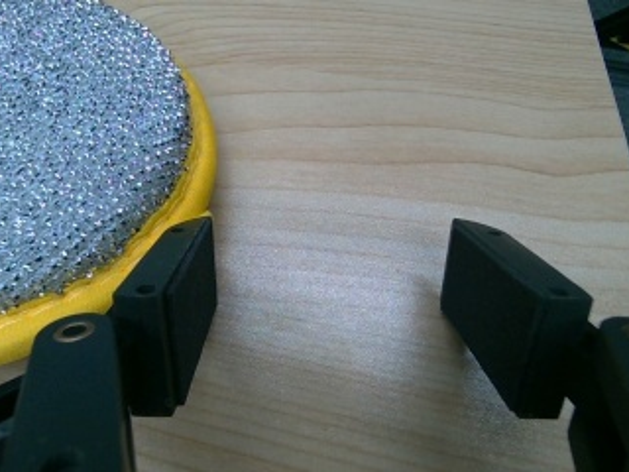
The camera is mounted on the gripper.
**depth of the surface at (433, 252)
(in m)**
0.124 m.

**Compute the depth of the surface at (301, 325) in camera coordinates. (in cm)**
11.2 cm.

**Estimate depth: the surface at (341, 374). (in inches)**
4.2 in.

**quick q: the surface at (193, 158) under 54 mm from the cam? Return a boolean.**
False

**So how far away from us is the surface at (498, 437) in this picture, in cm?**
10.3 cm.

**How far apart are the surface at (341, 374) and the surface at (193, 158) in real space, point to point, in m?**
0.068 m.

